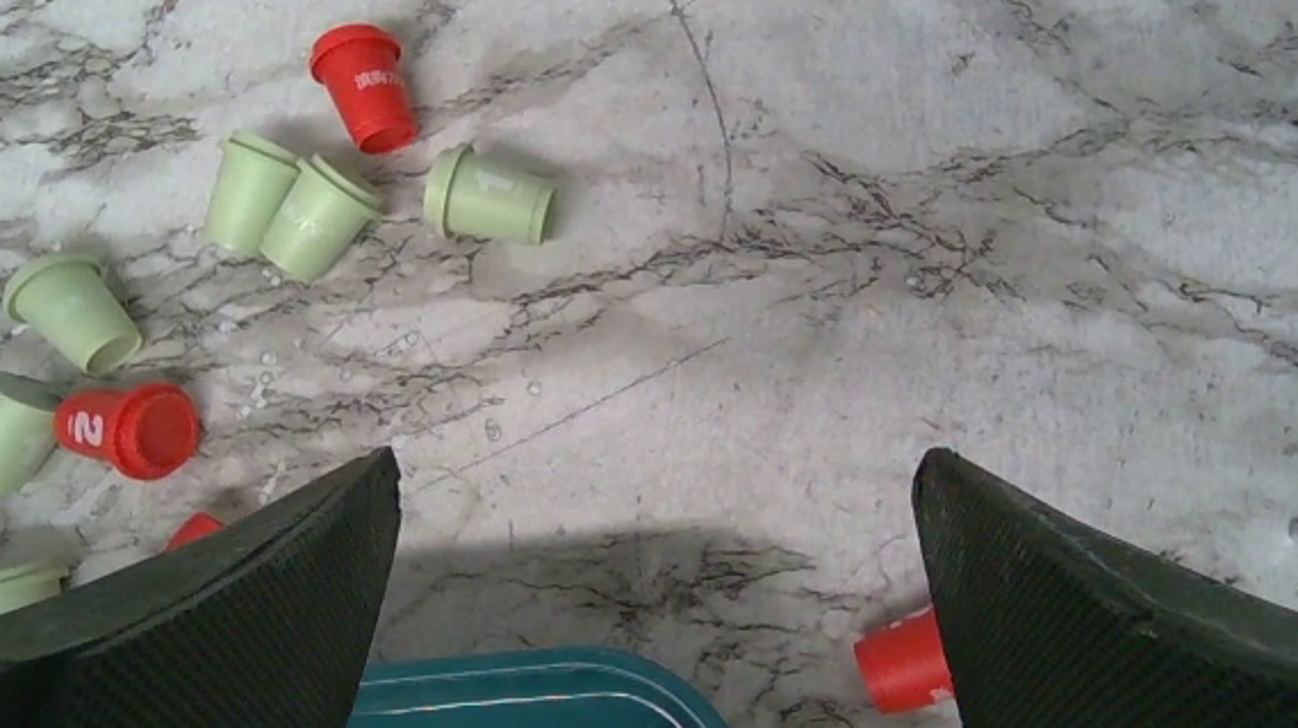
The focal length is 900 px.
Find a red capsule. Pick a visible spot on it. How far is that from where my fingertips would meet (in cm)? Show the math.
Where the fingertips would meet: pixel (635, 480), depth ≈ 14.9 cm
Red capsule: pixel (905, 658), depth ≈ 27.7 cm
Forward = object depth - fingertip depth = 27.7 - 14.9 = 12.8 cm
Right of the fingertips ≈ 7.9 cm
Down from the fingertips ≈ 7.1 cm
Total distance = sqrt(forward^2 + right^2 + down^2) = sqrt(12.8^2 + 7.9^2 + 7.1^2) = 16.6 cm
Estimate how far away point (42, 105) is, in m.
0.39
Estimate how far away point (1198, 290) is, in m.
0.32
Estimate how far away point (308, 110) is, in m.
0.37
